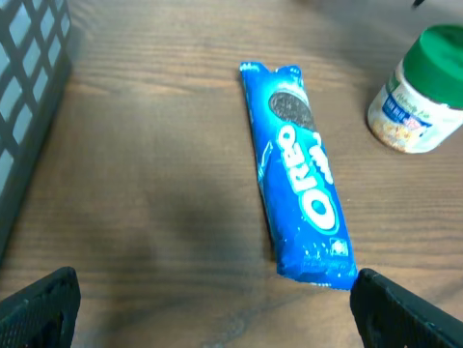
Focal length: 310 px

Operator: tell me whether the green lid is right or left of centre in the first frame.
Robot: Right
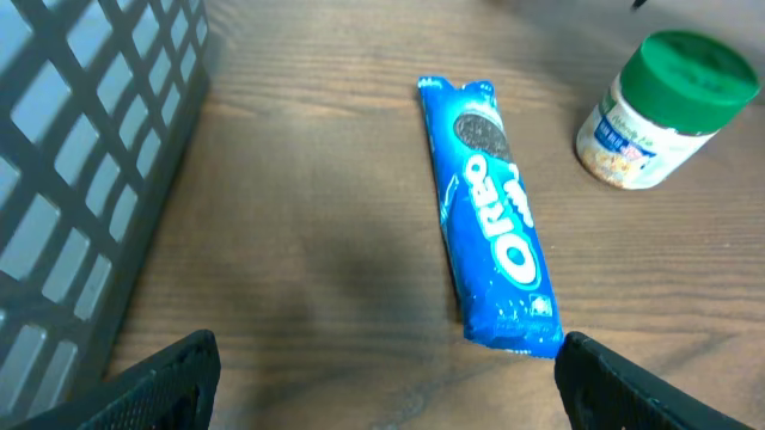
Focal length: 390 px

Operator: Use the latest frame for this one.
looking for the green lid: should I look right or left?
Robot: Right
